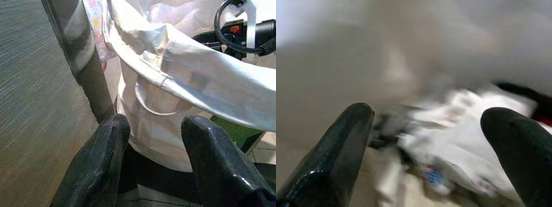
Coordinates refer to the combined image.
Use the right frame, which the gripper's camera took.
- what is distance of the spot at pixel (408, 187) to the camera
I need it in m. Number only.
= 0.235
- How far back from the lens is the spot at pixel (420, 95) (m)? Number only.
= 0.287
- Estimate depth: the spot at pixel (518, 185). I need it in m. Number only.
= 0.072
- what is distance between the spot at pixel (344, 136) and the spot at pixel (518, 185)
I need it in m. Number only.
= 0.074
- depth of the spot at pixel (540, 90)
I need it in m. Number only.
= 0.227
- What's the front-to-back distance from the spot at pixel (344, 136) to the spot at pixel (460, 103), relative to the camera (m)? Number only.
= 0.194
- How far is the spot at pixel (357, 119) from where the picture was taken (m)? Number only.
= 0.081
